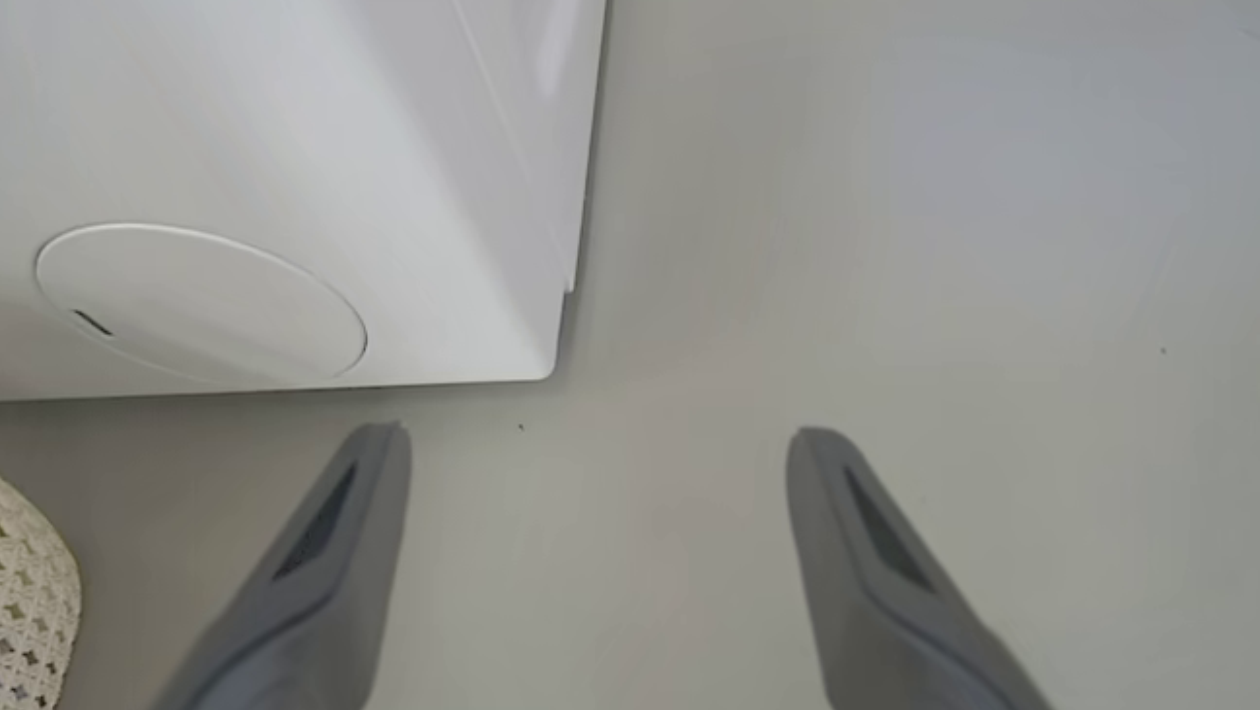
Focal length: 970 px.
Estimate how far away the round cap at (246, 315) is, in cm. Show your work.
Physical span ≈ 10.4 cm
Endpoints: (36, 263), (366, 345)
Span in pixels = sqrt((366 - 36)^2 + (345 - 263)^2) = 340 px
Distance from the camera = focal length * physical span / span in pixels = 970 * 10.4 / 340 = 29.7 cm
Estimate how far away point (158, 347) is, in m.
0.34
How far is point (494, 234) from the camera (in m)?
0.28
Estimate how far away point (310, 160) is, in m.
0.24
